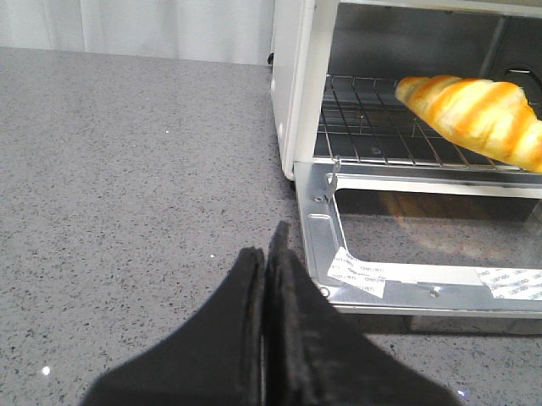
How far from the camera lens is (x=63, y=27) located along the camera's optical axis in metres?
0.683

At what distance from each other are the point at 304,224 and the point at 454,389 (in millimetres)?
144

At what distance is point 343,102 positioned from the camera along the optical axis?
522 mm

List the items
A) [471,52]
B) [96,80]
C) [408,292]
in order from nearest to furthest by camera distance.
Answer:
[408,292] < [471,52] < [96,80]

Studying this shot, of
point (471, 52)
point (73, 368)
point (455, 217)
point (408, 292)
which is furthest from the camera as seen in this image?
point (471, 52)

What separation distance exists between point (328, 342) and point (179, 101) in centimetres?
54.4

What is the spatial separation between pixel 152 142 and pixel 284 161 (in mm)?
175

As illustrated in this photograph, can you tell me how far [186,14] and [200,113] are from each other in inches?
9.04

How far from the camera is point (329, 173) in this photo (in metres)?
0.377

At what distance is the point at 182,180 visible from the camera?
0.419 meters

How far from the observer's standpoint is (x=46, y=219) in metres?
0.355

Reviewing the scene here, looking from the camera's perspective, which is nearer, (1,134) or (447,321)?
(447,321)

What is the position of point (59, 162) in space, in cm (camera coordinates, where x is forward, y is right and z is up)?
(42.9, -21.7, 2.2)

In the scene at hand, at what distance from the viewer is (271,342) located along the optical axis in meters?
0.095

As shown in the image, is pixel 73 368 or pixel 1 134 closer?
pixel 73 368

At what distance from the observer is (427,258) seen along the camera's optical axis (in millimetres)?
354

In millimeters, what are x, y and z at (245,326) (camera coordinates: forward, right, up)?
(76, -5, -26)

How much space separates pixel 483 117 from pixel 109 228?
0.324 metres

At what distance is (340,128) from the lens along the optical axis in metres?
0.481

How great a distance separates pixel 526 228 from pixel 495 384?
18.9 cm

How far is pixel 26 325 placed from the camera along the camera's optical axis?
0.886ft

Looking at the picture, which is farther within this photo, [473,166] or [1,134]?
[1,134]

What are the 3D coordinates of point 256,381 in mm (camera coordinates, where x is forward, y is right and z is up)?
(69, -3, -32)
